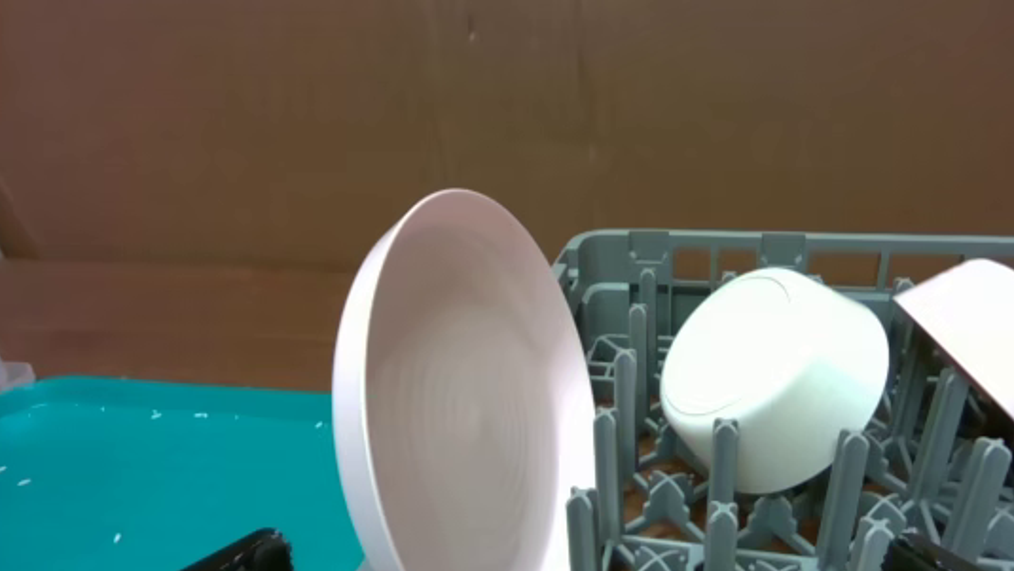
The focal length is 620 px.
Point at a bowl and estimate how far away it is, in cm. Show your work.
Pixel: (776, 361)
Endpoints: (696, 456), (846, 298)
Size in pixels = sqrt((846 - 696)**2 + (456 - 298)**2) = 218 px
Physical size ~ 10.4 cm
Depth = focal length * physical size / size in pixels = 620 * 10.4 / 218 = 29.6 cm
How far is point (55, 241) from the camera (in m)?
0.809
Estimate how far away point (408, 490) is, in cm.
20.6
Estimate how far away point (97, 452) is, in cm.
41.7
